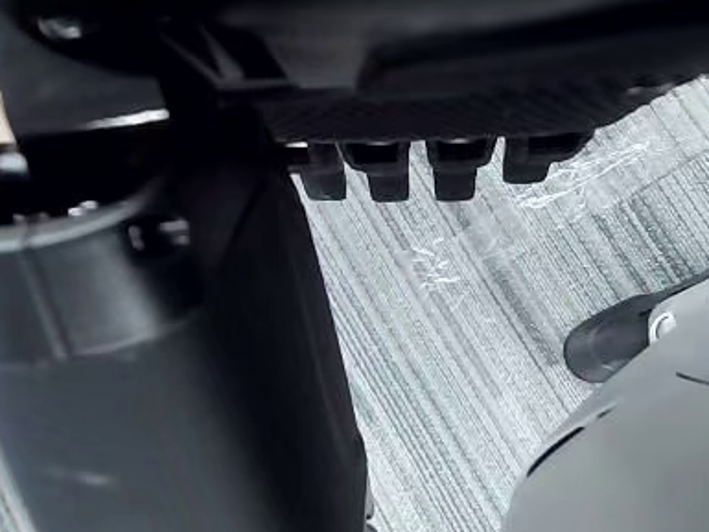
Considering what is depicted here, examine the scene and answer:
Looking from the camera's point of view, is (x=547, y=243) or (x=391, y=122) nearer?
(x=391, y=122)

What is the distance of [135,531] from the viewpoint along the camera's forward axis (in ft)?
0.184

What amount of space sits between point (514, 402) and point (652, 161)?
27.2 cm

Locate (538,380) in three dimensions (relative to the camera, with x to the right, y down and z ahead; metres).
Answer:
(0.190, 0.118, 0.558)

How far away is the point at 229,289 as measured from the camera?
0.053 metres

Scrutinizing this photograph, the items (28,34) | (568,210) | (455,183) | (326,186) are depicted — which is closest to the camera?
(28,34)

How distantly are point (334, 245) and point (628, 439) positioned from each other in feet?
1.700

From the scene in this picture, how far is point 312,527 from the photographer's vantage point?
0.212ft

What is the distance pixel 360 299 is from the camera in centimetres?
61.7

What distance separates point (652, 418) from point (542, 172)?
62mm

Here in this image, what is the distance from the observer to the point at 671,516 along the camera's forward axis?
3.31 inches

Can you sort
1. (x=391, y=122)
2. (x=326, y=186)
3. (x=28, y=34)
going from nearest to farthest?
1. (x=28, y=34)
2. (x=391, y=122)
3. (x=326, y=186)

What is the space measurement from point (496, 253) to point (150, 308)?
1.792 ft

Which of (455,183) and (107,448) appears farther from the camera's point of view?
(455,183)

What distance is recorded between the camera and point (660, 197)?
50.1 centimetres

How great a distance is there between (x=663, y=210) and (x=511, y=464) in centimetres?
29.6

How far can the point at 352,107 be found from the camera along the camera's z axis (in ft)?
0.213

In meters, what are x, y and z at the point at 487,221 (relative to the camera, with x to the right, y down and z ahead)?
(0.139, -0.046, 0.572)

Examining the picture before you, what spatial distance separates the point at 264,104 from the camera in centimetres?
6.2

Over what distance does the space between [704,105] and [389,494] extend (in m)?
0.505

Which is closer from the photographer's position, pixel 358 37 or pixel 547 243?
pixel 358 37

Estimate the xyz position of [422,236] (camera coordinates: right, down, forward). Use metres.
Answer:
(0.075, -0.031, 0.596)

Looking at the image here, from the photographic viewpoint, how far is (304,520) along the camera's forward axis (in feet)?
0.209
